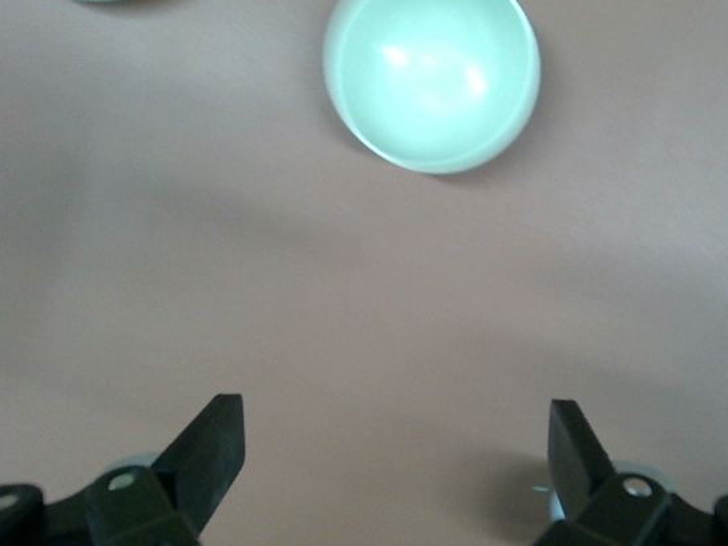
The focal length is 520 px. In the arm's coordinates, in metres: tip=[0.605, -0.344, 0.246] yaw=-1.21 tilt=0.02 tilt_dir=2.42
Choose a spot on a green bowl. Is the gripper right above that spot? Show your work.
Green bowl: at (432, 62)
Going straight down, the gripper lands at: (424, 277)
Error right in the picture: about 0.011 m
Error up in the picture: about 0.163 m
Picture right, in the arm's axes = (cos(yaw), sin(yaw)) = (cos(-1.21), sin(-1.21)) = (0.353, -0.936)
Picture up, in the arm's axes = (-sin(yaw), cos(yaw)) = (0.936, 0.353)
Move = error right * picture right + error up * picture up = 0.011 * (0.353, -0.936) + 0.163 * (0.936, 0.353) = (0.156, 0.047) m
Goal = tip + move = (0.605, -0.344) + (0.156, 0.047) = (0.761, -0.297) m
Length of the move = sqrt(0.156^2 + 0.047^2) = 0.163 m
Lined up (within 0.02 m)? 0.163 >= 0.02, so no
